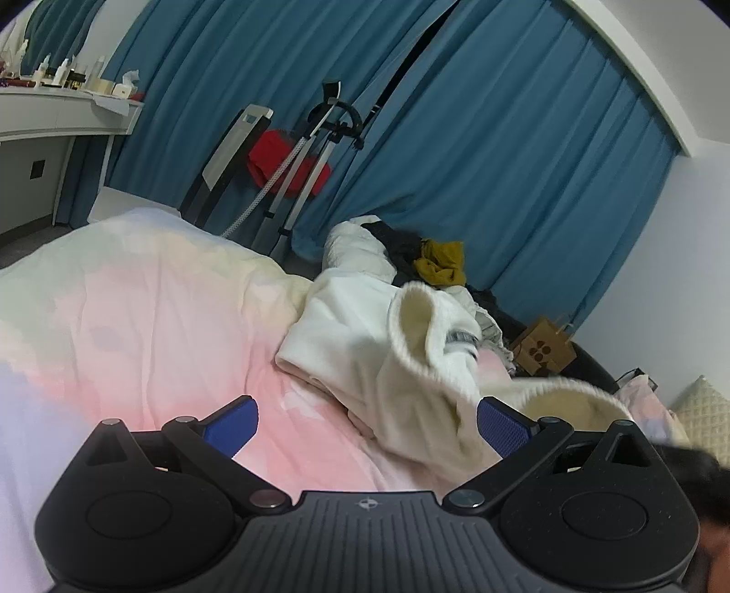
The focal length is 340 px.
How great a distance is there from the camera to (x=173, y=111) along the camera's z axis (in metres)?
1.277

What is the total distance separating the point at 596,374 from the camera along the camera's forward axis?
1504 millimetres

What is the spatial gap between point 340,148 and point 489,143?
74.0cm

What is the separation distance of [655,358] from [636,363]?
127 millimetres

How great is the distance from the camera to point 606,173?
1.510m

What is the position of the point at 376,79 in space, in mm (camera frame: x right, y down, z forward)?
(31, -1126, 1354)

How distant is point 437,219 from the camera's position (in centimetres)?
164.8

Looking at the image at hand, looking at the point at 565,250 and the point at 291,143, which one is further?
the point at 565,250

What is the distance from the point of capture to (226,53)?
1.196 m

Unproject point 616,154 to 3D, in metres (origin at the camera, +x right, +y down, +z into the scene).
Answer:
(1.453, -0.946, 1.458)

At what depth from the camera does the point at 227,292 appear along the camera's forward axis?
1.606 feet

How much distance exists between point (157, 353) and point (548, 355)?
181.5cm

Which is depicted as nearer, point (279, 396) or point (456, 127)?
point (279, 396)

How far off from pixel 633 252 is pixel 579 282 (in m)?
0.458

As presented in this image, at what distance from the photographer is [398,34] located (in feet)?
4.132

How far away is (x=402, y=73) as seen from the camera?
1.365 meters

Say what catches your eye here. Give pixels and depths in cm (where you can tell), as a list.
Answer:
- white garment (361, 338)
- tripod (316, 170): 129.7 cm
- white desk (59, 114)

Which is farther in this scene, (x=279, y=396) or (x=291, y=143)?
(x=291, y=143)
